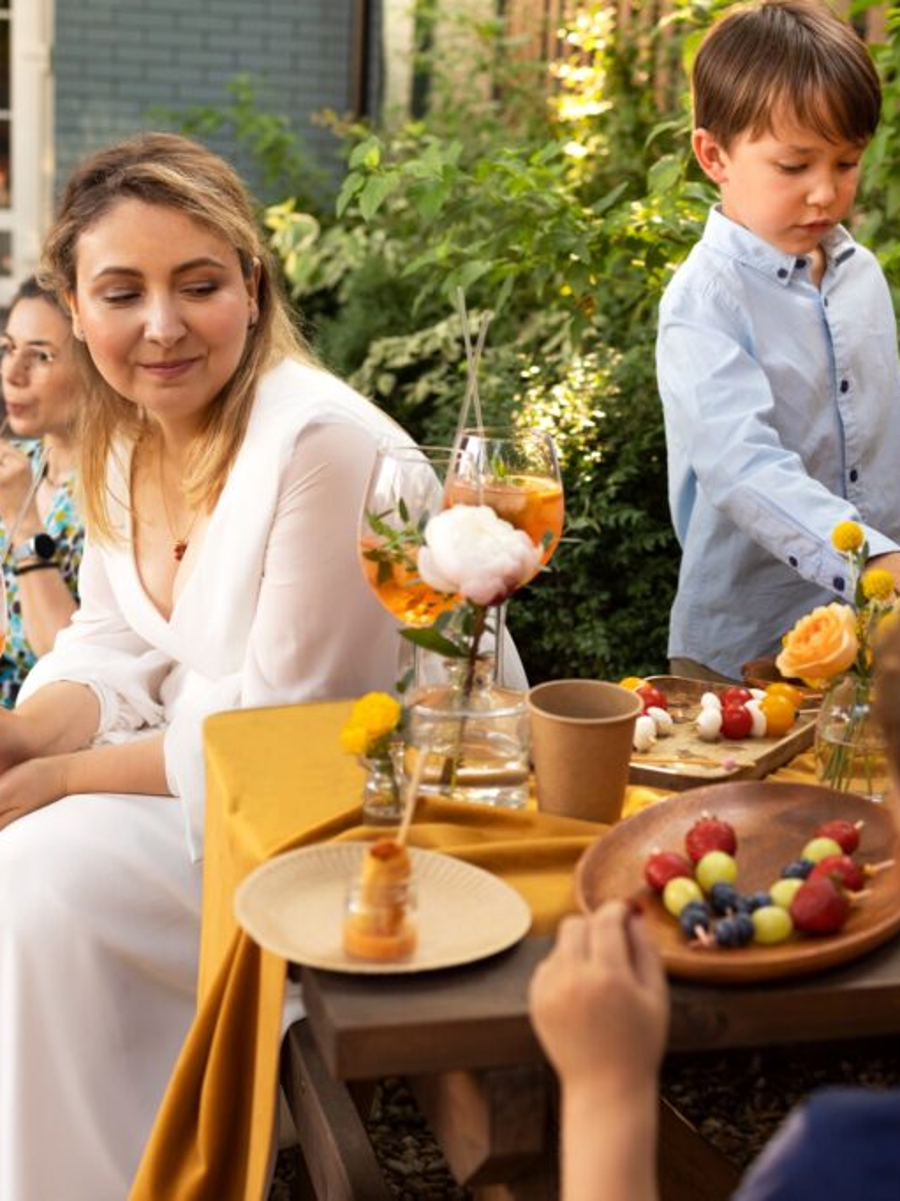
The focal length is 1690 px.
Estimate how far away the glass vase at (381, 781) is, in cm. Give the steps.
Endpoints: (383, 750), (385, 826)
True size: about 7.4 cm
Size in pixels = sqrt((385 - 383)^2 + (826 - 750)^2) = 76 px
Depth = focal length * true size / size in pixels = 1690 * 7.4 / 76 = 164.6 cm
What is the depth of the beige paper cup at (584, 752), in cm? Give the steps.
Endpoints: (584, 679), (584, 821)
True size: about 14.1 cm
Size in pixels = 821 - 679 = 142 px
Depth = focal length * true size / size in pixels = 1690 * 14.1 / 142 = 167.8 cm
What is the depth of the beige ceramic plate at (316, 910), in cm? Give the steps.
Endpoints: (233, 907), (529, 907)
True size: about 25.6 cm
Size in pixels = 529 - 233 = 296 px
Depth = focal length * true size / size in pixels = 1690 * 25.6 / 296 = 146.2 cm
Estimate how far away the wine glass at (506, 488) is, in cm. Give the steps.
Endpoints: (541, 432), (542, 564)
True size: about 13.6 cm
Size in pixels = sqrt((542 - 541)^2 + (564 - 432)^2) = 132 px
Depth = focal length * true size / size in pixels = 1690 * 13.6 / 132 = 174.1 cm
